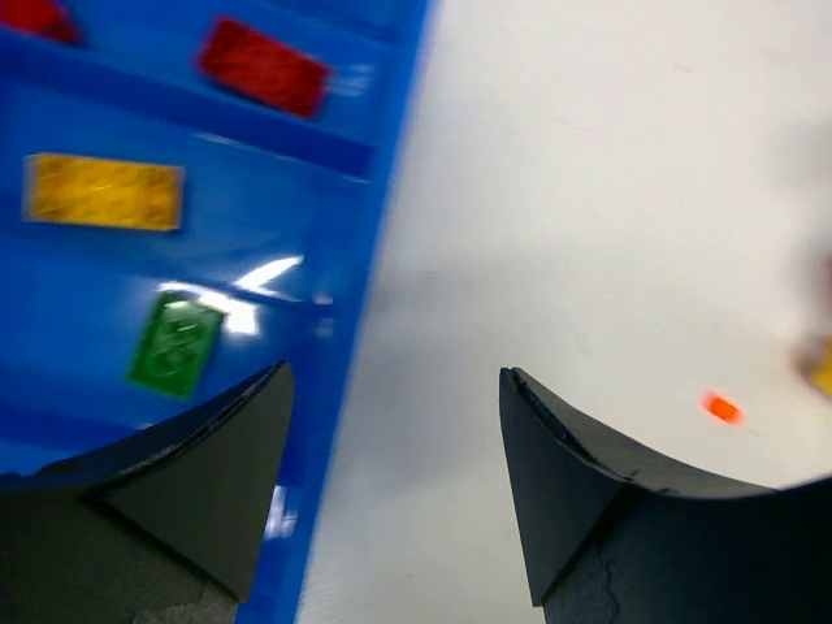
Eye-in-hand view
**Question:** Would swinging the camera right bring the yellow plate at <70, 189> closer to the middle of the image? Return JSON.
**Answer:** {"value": "no"}

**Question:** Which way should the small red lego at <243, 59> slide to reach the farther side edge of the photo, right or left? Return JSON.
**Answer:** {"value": "right"}

